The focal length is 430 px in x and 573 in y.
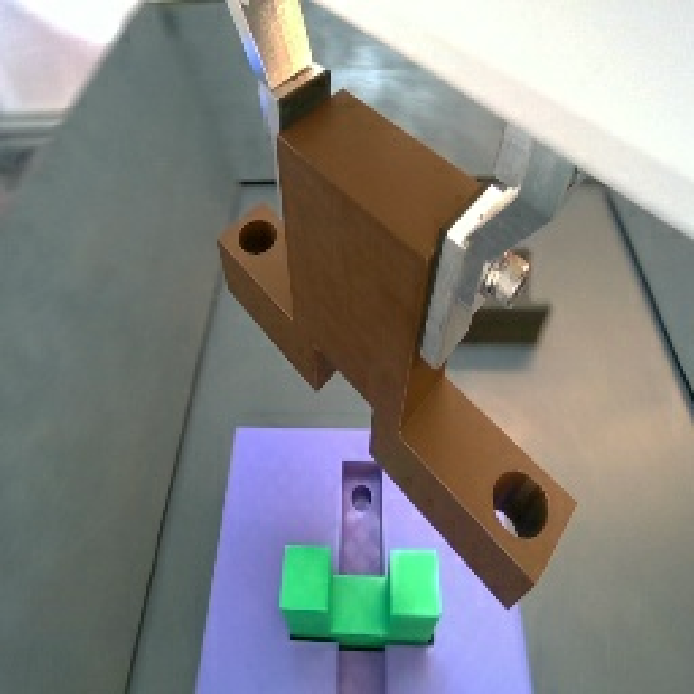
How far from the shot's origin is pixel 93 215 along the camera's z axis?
1.437ft

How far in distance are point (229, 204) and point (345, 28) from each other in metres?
0.256

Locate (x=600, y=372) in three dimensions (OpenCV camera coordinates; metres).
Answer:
(0.287, 0.019, 0.462)

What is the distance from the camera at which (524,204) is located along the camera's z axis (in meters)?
0.097

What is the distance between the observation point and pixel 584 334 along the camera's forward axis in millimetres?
488

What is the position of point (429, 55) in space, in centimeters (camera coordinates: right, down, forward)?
(1.6, -4.0, 7.6)

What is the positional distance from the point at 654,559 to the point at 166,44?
0.742 meters

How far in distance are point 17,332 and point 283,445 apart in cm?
23.3

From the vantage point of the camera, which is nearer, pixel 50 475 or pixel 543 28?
pixel 543 28

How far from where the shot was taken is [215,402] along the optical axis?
46.6 cm

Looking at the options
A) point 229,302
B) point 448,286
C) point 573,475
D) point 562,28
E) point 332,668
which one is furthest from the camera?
point 229,302

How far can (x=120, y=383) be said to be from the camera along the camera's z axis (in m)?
0.406

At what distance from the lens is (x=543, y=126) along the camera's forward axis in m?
0.067

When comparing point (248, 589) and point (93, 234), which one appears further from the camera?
point (93, 234)

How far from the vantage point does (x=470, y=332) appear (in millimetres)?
475

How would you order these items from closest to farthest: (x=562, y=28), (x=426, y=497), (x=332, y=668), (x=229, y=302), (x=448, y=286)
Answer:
(x=562, y=28) < (x=448, y=286) < (x=426, y=497) < (x=332, y=668) < (x=229, y=302)

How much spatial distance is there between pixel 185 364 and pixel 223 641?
23.7cm

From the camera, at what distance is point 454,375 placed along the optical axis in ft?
1.539

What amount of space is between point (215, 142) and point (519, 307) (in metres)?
0.460

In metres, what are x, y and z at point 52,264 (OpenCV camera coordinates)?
(-0.266, -0.060, 0.391)

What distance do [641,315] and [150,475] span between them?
55.8 centimetres

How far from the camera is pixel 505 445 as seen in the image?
0.177 m

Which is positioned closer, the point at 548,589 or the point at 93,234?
the point at 548,589
